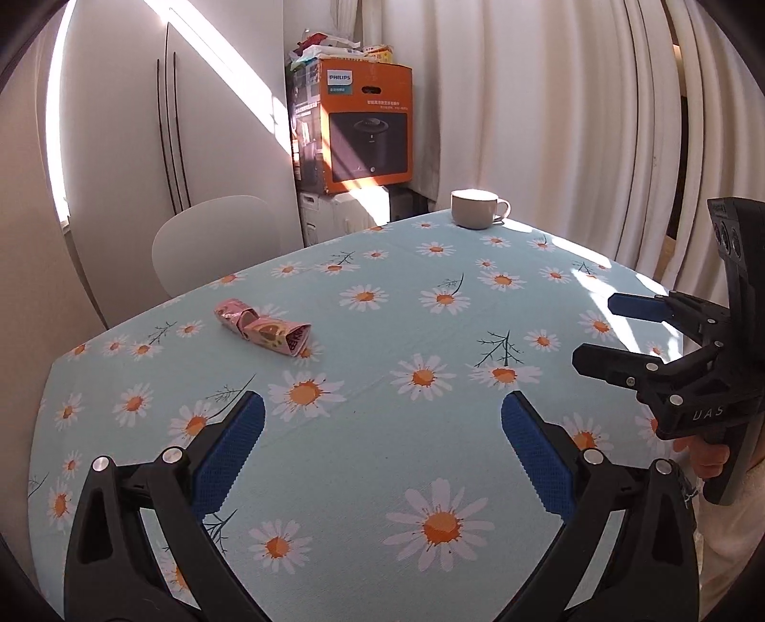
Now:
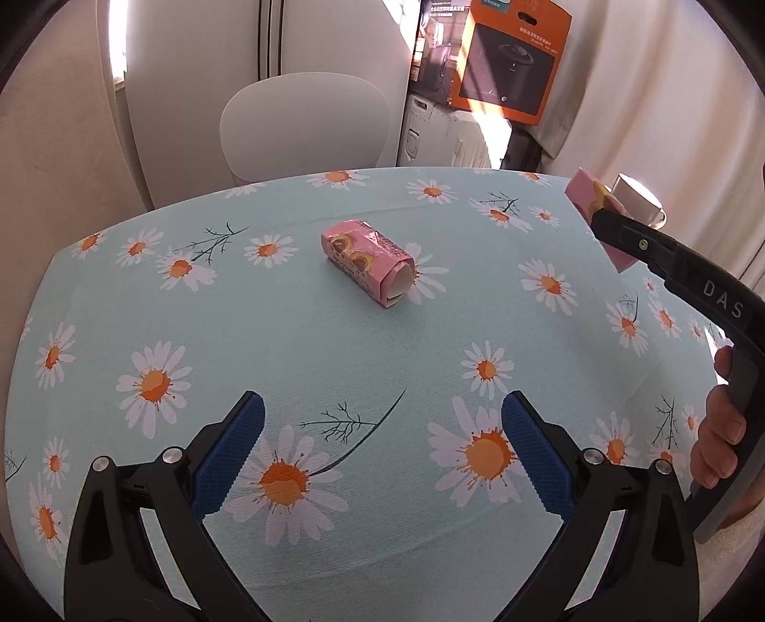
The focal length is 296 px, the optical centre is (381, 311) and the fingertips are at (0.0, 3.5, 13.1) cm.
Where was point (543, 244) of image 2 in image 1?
[374, 275]
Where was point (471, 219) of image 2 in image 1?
[316, 278]
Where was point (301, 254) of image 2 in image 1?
[206, 327]
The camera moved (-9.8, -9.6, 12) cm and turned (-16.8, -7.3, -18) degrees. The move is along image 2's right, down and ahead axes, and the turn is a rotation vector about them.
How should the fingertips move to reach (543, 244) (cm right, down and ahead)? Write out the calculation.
Match in image 1: (374, 275)
Lens distortion: too large to triangulate
Depth by eye ≈ 26.4 cm
Right of the camera ≈ 16.5 cm
Down from the camera ≈ -6.9 cm
Offset = (right, down, depth) - fingertips = (16.5, -6.9, 26.4) - (0.0, 3.5, 13.1) = (16.5, -10.4, 13.3) cm
Between the fingers? no
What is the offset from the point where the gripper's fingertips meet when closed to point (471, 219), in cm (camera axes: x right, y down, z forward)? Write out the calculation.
Match in image 1: (316, 278)
Lens distortion: too large to triangulate
Depth by eye ≈ 27.0 cm
Right of the camera ≈ 8.8 cm
Down from the camera ≈ -9.0 cm
Offset = (right, down, depth) - fingertips = (8.8, -9.0, 27.0) - (0.0, 3.5, 13.1) = (8.8, -12.5, 13.9) cm
Between the fingers? no
